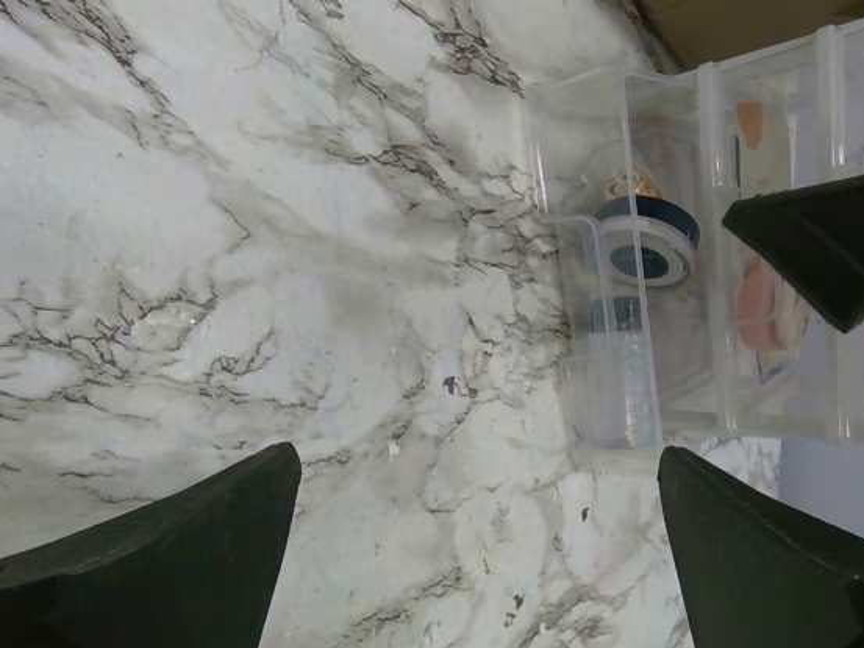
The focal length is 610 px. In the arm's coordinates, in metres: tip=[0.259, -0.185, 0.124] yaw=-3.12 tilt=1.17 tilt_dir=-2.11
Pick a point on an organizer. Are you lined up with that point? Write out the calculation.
Organizer: pixel (716, 350)
Spot straight below the gripper: (243, 439)
Error right in the picture ≈ 0.279 m
Error up in the picture ≈ 0.044 m
Picture right, in the arm's axes = (cos(yaw), sin(yaw)) = (cos(-3.12), sin(-3.12)) = (-1.000, -0.022)
Picture up, in the arm's axes = (-sin(yaw), cos(yaw)) = (0.022, -1.000)
Move = error right × picture right + error up × picture up = 0.279 × (-1.000, -0.022) + 0.044 × (0.022, -1.000) = (-0.278, -0.050) m
Target = tip + move = (0.259, -0.185) + (-0.278, -0.050) = (-0.019, -0.235) m
Distance to move = √((-0.278)² + (-0.050)²) = 0.282 m
Lined up (within 0.02 m)? 0.282 ≥ 0.02, so no
